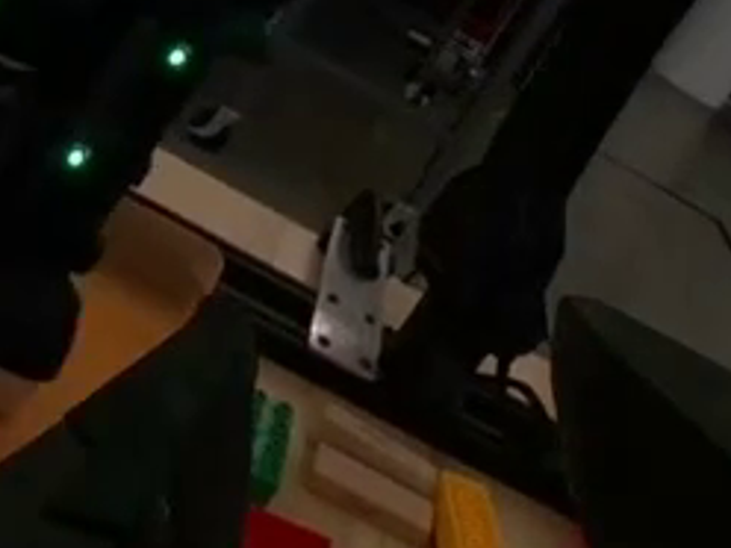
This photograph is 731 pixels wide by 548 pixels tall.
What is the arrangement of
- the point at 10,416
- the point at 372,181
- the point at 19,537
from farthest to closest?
1. the point at 372,181
2. the point at 10,416
3. the point at 19,537

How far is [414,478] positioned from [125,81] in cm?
30.7

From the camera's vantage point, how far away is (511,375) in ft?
2.46

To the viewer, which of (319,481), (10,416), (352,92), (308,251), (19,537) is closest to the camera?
(19,537)

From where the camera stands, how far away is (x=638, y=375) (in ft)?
0.29

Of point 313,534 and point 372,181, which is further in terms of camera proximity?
point 372,181

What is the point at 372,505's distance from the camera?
0.55 m

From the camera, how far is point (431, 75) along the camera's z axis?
11.270 feet

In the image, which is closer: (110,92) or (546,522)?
(110,92)

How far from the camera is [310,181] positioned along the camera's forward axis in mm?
2725

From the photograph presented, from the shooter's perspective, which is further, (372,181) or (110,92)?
(372,181)

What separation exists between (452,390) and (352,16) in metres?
2.83

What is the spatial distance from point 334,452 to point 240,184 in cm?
199.8

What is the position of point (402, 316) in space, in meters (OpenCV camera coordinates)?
(0.026, 0.030, 0.714)

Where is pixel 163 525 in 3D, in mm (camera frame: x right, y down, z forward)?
(-14, 17, 67)

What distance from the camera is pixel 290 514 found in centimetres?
52.2

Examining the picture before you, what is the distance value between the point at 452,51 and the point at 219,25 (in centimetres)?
311.8

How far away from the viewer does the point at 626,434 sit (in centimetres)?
8.9

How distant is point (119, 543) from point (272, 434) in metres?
0.48

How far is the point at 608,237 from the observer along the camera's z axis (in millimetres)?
3666

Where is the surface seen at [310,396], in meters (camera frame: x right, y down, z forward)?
(-0.035, 0.076, 0.608)

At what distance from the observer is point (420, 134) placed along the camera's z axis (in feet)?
11.46
